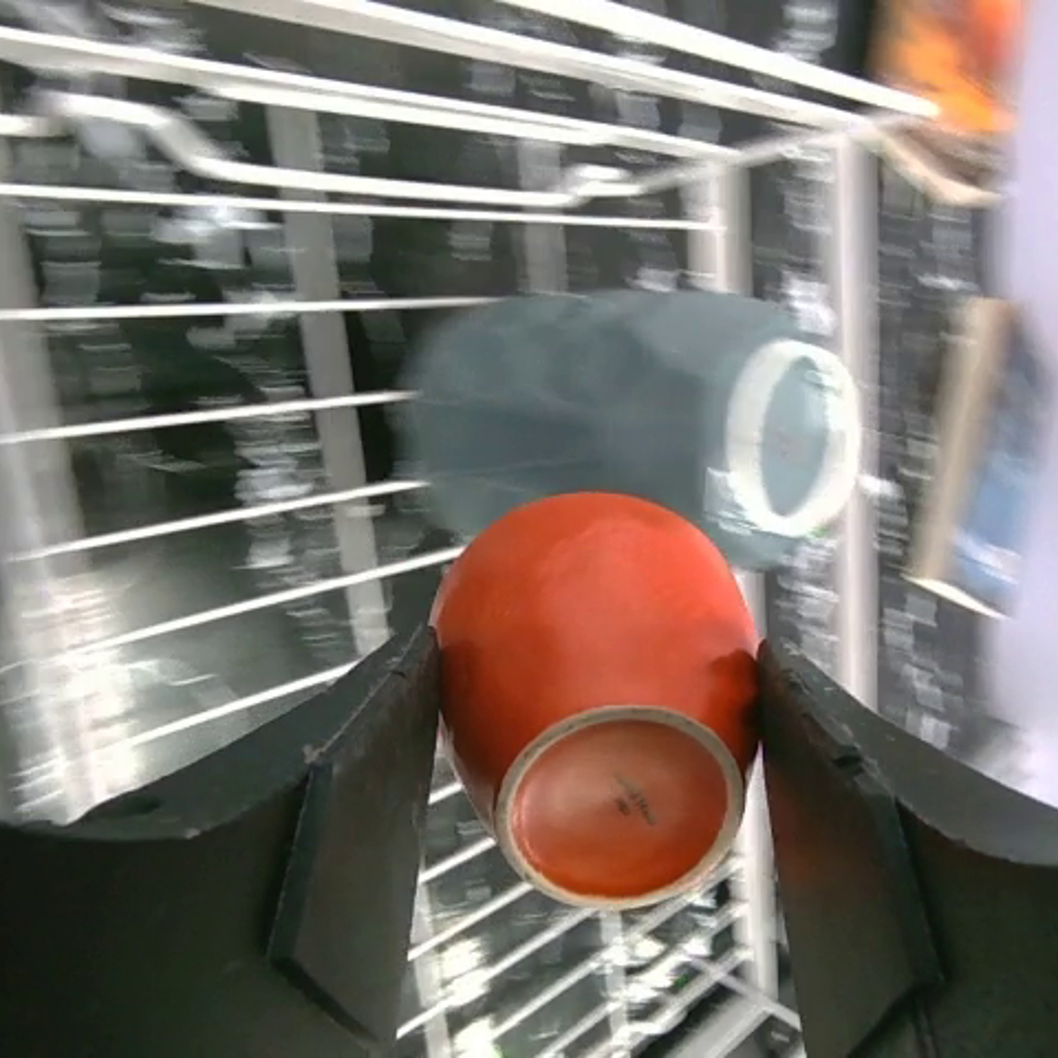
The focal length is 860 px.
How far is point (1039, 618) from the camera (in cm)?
76.6
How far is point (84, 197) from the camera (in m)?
0.23
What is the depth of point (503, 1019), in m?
0.38
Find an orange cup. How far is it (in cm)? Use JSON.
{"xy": [596, 627], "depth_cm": 13.3}
